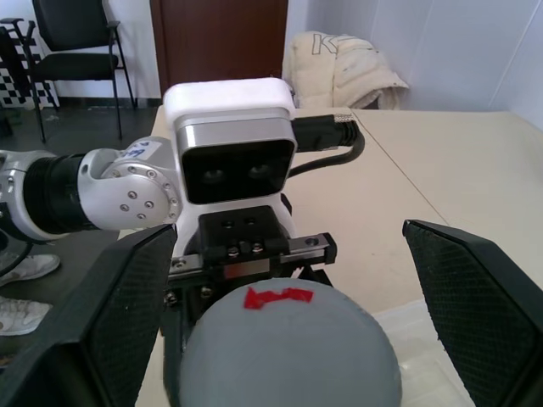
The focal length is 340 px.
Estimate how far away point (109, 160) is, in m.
0.224
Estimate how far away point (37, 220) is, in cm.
22.1
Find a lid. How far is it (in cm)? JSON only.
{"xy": [288, 352], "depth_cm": 7.2}
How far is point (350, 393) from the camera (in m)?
0.066
